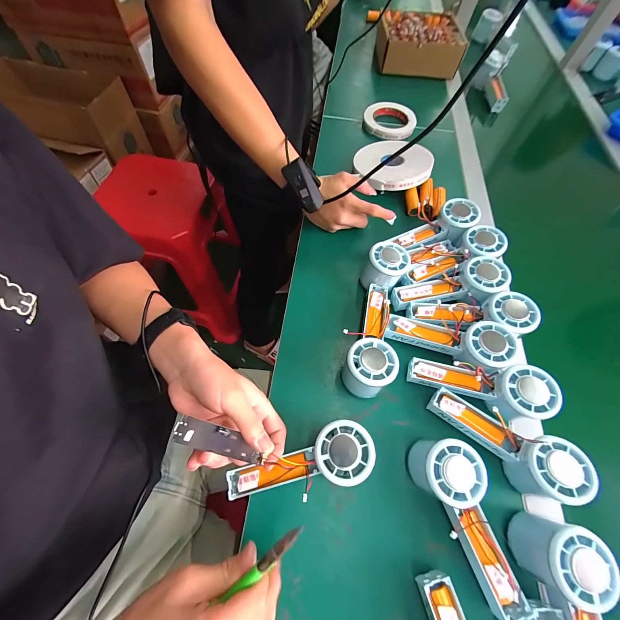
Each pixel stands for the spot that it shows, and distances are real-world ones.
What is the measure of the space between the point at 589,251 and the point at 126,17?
175.4cm

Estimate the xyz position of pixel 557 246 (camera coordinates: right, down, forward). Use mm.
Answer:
(980, -254, 1120)

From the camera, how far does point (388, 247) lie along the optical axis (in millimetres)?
392

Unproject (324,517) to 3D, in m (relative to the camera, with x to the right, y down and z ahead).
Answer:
(0.015, 0.221, 0.301)

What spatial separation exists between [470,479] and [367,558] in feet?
0.432

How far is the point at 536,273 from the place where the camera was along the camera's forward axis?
3.974 feet

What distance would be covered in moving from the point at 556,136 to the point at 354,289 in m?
1.144

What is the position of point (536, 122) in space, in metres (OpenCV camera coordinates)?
(0.805, -0.668, 1.004)

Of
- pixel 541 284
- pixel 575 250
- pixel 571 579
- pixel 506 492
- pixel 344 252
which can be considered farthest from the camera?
pixel 541 284

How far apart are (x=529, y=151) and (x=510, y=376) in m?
1.223

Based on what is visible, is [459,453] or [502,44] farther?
[502,44]

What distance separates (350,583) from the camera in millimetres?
276

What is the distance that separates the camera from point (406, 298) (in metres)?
0.391

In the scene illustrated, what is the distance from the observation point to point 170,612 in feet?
0.643

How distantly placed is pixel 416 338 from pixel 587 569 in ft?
0.789

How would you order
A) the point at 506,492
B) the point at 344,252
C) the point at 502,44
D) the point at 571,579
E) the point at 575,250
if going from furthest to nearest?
the point at 575,250 > the point at 502,44 > the point at 344,252 > the point at 506,492 > the point at 571,579

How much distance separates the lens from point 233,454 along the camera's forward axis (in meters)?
0.263

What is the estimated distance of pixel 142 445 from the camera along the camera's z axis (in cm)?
31.7

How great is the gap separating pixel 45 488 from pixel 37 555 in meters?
0.051

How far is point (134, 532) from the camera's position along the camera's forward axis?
1.026 feet

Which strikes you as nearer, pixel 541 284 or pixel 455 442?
pixel 455 442

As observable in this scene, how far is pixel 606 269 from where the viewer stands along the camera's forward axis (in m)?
1.004

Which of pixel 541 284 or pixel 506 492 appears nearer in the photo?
pixel 506 492
